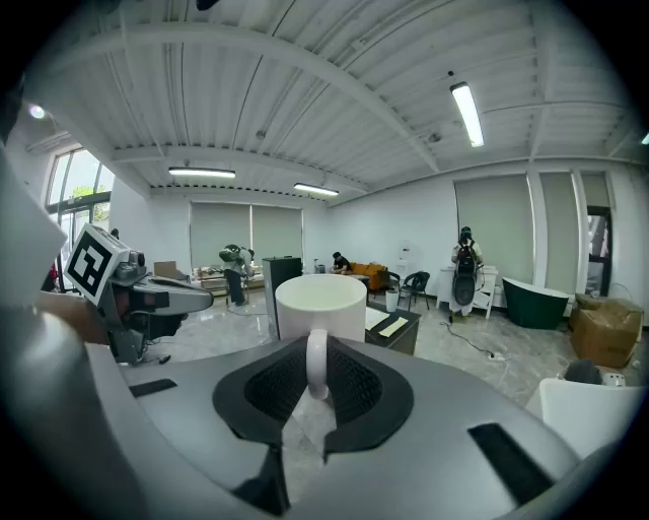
1. Quick one: depth of pixel (279, 220)?
roughly 458 centimetres
2. Where along the depth axis is pixel (376, 194), counting from the camera?
roughly 386 centimetres
3. What is the distance between pixel (279, 220) and pixel (190, 209), measured point to point?
roughly 256 centimetres
4. How far back from the lens is pixel (190, 273)?
roughly 327 centimetres
5. is pixel (190, 209) behind pixel (450, 175) depth-wise
Return a boolean.
true
6. Estimate the distance that separates pixel (210, 211) and pixel (190, 273).
roughly 173 centimetres
